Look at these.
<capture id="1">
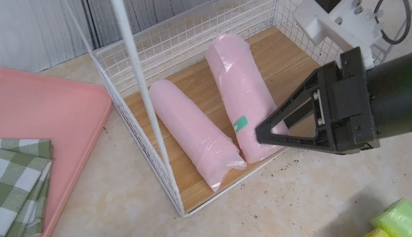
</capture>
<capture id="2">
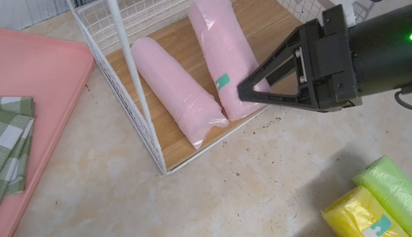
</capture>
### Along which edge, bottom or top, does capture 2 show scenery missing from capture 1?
bottom

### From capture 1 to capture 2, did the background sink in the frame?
no

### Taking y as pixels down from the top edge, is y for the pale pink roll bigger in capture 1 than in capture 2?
yes

